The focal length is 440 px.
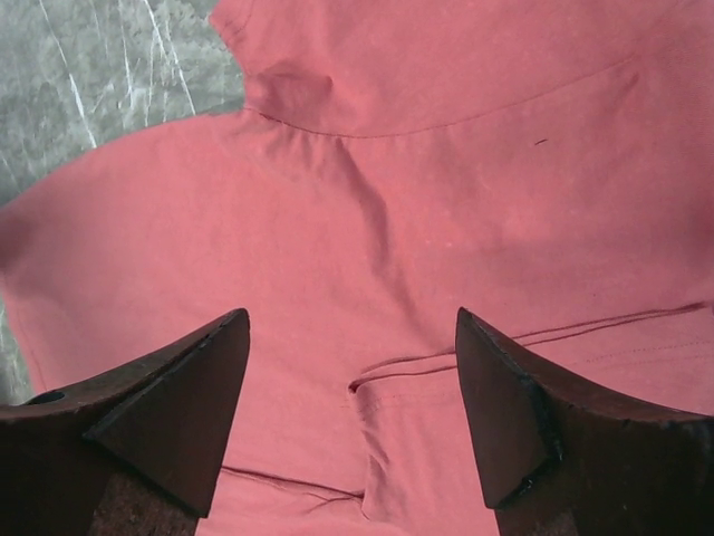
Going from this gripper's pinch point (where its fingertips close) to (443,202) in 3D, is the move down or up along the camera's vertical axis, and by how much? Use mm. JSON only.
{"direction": "up", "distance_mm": 51}

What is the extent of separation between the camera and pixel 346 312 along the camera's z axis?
0.271m

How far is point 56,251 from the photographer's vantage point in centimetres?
39.0

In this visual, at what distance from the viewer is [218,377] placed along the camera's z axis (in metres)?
0.119

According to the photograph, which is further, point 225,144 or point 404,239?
point 225,144

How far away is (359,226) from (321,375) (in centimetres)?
10.6

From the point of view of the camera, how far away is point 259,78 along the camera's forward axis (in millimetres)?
234

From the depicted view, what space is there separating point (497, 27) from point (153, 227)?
266 millimetres

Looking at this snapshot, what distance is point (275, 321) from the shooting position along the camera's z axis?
29.7 cm

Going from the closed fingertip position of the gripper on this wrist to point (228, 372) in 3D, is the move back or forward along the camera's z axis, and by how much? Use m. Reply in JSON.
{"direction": "back", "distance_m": 0.021}

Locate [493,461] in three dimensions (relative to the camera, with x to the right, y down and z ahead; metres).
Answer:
(0.031, 0.047, 0.104)

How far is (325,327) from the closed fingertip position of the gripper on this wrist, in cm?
13.4

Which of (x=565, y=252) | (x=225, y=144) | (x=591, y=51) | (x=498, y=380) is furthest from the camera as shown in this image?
(x=225, y=144)

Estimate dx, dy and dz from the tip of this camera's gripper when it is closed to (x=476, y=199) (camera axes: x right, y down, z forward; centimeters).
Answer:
(6.1, -5.2, 7.2)

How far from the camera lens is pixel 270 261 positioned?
0.942 ft

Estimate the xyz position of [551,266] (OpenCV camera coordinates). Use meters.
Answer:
(0.091, 0.000, 0.213)

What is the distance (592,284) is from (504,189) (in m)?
0.061

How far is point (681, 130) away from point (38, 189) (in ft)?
1.518

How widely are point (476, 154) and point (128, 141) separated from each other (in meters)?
0.252

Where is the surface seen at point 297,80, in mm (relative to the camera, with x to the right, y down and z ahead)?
(-37, -101, 238)

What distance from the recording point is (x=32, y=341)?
1.459 feet

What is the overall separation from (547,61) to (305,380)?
23.3 centimetres

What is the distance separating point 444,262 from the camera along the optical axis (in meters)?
0.236

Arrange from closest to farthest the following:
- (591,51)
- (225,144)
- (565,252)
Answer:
(591,51), (565,252), (225,144)

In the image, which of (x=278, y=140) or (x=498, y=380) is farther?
(x=278, y=140)

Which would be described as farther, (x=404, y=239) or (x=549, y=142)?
(x=404, y=239)

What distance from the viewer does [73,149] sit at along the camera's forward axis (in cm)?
34.7
